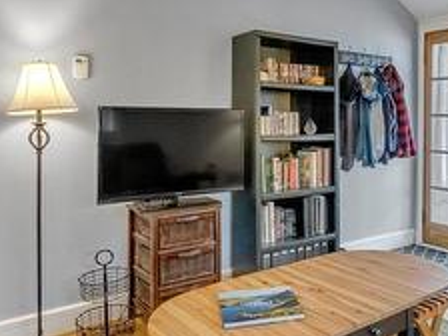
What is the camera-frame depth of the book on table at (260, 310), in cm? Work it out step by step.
Opposite edges: (218, 310), (300, 301)
True size across the line of sight ≈ 28.5 cm
Size in the image = √((300 − 218)² + (310 − 301)²) = 82 px
Focal length ≈ 450 px
Distance = focal length × true size / size in the image = 450 × 28.5 / 82 = 156.4 cm
